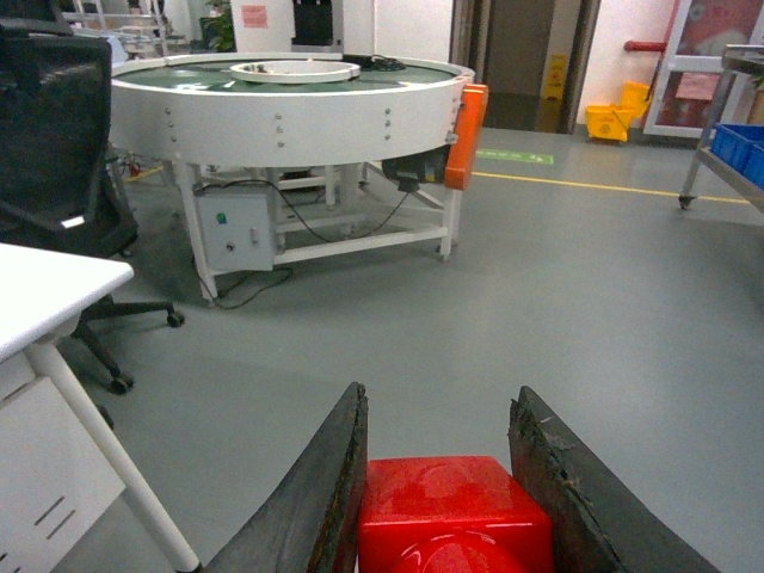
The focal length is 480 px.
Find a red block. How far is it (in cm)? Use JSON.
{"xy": [447, 509], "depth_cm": 7.8}
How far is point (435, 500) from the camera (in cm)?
8.1
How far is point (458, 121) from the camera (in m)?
2.011
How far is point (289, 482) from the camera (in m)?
0.071
